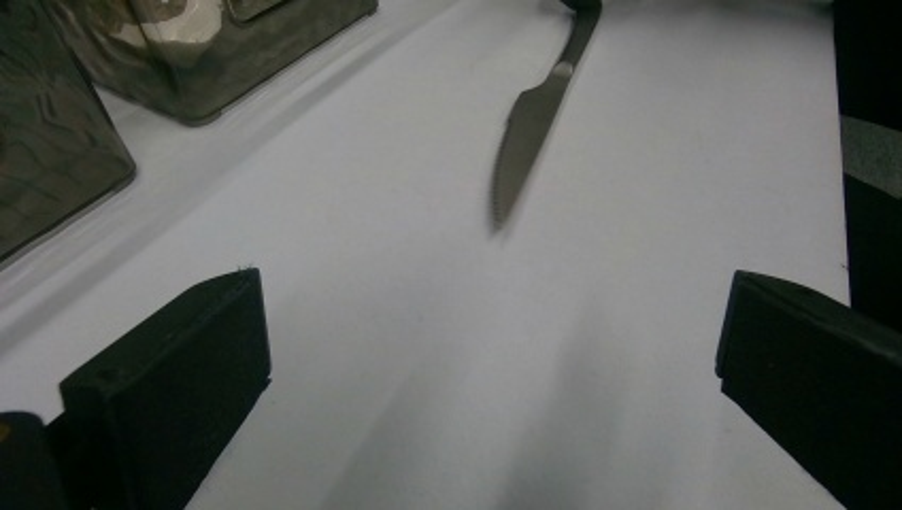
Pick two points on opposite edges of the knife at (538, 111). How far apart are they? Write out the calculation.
Actual size ≈ 2.2 cm
Opposite edges: (515, 101), (553, 118)
Apparent size = sqrt((553 - 515)^2 + (118 - 101)^2) = 42 px
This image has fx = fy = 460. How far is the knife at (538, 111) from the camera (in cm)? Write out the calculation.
Depth = focal length * actual size / apparent size = 460 * 2.2 / 42 = 24.1 cm
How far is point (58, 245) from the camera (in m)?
0.16
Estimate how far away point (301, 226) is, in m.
0.17
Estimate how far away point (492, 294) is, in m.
0.16
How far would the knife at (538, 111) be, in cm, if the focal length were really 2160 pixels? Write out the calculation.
Depth = focal length * actual size / apparent size = 2160 * 2.2 / 42 = 113.1 cm
